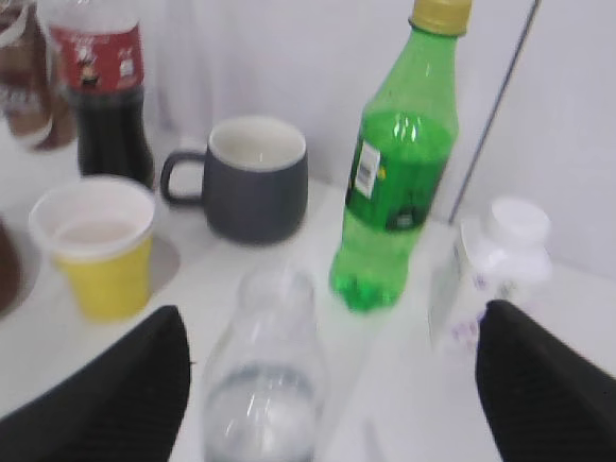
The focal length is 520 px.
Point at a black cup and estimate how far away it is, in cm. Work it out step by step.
Position in the image: (253, 197)
Endpoints: (160, 180), (307, 180)
Apparent size = 307 − 160 = 147 px
Physical size ≈ 12.3 cm
Depth = focal length × physical size ÷ apparent size = 520 × 12.3 ÷ 147 = 43.5 cm
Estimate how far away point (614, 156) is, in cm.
42.4
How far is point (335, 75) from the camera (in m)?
0.472
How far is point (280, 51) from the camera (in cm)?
48.0
